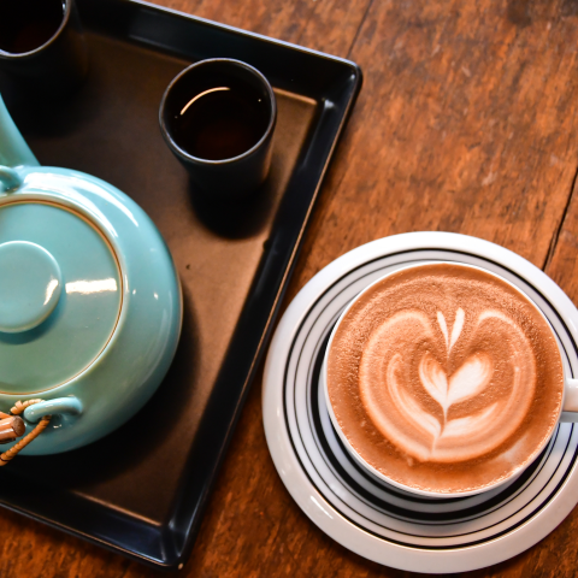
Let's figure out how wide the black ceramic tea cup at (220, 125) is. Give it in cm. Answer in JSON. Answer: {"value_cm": 5.3}
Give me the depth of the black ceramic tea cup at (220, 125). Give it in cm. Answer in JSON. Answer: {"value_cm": 36.1}
